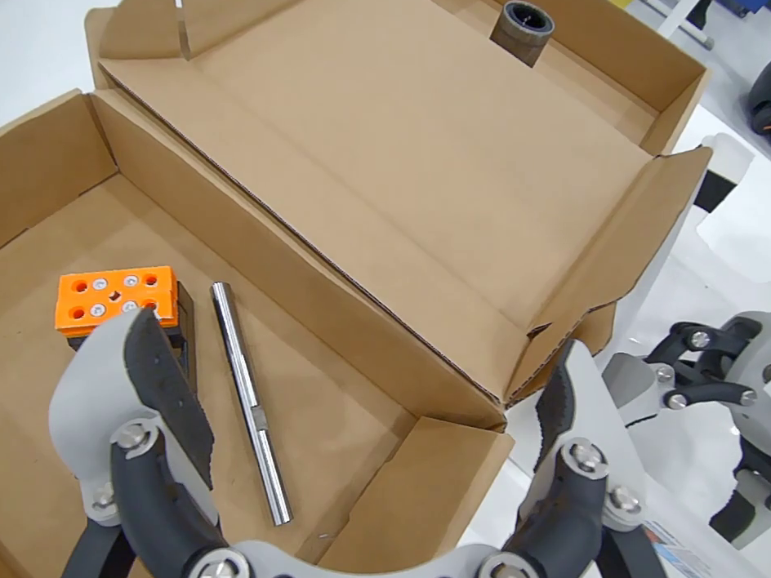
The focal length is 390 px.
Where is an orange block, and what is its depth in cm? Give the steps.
Pixel: (91, 298)
Edges: (55, 307), (177, 295)
Span in the image = sqrt((177 - 55)^2 + (307 - 295)^2) = 123 px
True span: about 6.0 cm
Depth = focal length * true span / span in the image = 390 * 6.0 / 123 = 19.0 cm
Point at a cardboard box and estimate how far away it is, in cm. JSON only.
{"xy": [413, 208], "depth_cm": 25.5}
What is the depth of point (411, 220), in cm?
25.1
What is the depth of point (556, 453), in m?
0.082
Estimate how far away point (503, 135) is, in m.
0.289
